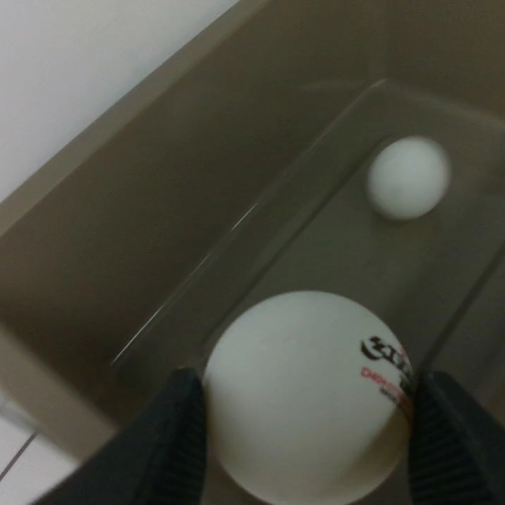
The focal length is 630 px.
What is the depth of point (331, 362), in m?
0.110
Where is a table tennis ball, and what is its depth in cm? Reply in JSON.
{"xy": [307, 381], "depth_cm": 10.7}
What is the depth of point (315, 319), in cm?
11.7
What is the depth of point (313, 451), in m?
0.105
